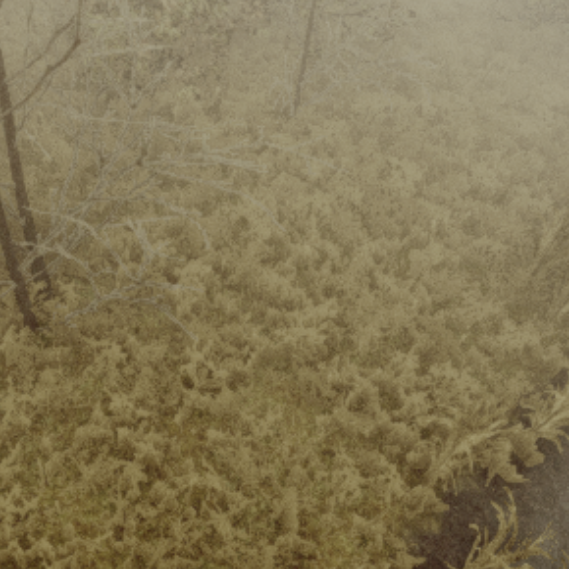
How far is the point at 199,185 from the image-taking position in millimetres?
9294

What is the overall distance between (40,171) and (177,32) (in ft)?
9.95

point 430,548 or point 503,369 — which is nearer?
point 430,548

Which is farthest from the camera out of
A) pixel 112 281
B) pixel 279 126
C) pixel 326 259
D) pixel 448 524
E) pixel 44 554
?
pixel 279 126

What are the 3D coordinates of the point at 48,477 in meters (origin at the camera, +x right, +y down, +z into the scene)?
(-2.35, 1.86, 6.54)

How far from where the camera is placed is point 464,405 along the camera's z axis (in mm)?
7813

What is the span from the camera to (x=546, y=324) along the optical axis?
29.6ft

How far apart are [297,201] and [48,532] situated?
17.6 feet

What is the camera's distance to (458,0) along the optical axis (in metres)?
14.6

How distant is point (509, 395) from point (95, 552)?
16.3ft

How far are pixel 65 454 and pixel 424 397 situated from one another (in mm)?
4198

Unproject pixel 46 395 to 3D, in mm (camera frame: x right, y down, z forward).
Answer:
(-2513, 1114, 6820)

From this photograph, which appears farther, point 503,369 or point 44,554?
point 503,369

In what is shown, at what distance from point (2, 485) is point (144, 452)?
4.48ft

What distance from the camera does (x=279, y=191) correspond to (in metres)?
9.36

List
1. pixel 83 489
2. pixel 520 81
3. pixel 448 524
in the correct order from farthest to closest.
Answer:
pixel 520 81 → pixel 448 524 → pixel 83 489

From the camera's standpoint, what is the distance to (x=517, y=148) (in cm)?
1135

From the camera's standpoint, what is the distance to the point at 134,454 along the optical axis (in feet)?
21.7

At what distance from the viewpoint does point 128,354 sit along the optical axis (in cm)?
766

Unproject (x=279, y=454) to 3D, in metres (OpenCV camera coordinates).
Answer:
(-0.06, 1.81, 7.27)

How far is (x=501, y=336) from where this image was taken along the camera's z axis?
8.21 meters

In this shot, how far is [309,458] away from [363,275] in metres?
2.51

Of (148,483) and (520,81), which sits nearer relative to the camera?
(148,483)
